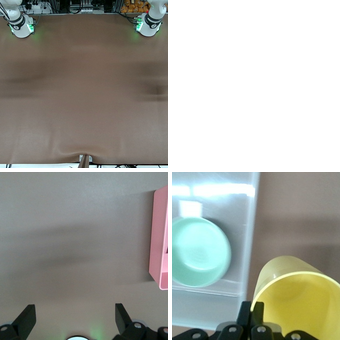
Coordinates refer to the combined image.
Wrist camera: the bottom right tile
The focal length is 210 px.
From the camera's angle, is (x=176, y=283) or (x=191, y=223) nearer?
(x=191, y=223)

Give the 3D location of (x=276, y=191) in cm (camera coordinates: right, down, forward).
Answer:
(3.6, -11.4, 35.6)

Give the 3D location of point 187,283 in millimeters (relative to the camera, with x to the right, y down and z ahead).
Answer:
(-122, 48, 381)

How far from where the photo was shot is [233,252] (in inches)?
15.24

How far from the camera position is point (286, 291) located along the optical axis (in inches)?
9.63

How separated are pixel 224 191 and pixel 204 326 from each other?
0.222m

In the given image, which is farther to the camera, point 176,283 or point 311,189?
point 176,283

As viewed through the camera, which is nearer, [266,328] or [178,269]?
[266,328]

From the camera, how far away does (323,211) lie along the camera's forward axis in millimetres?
360

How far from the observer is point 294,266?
17.0 cm

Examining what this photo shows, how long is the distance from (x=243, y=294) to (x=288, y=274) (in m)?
0.209

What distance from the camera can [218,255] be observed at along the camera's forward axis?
1.260ft

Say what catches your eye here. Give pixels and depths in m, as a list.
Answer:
- mint-green bowl (193,252): 0.388 m

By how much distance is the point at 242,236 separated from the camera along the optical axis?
14.94 inches

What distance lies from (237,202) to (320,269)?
0.638 feet

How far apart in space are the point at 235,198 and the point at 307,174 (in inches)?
5.19

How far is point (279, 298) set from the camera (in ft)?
0.804

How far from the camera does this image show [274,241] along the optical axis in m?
0.378
